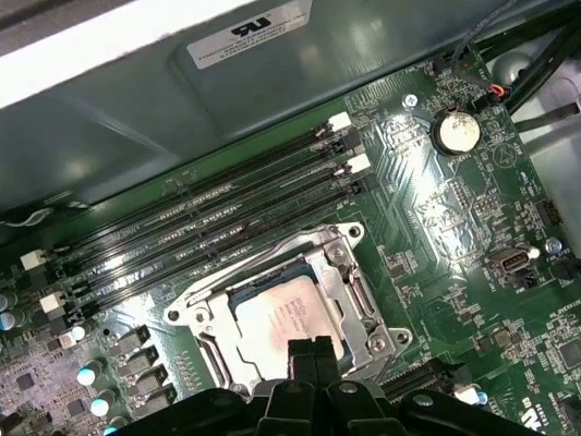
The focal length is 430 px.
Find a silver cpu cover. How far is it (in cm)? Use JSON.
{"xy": [302, 289], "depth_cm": 19.8}
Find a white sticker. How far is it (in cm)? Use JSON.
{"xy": [285, 19], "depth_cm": 9.9}
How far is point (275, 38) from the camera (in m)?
0.108
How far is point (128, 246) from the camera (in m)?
0.202
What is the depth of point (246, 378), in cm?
19.7
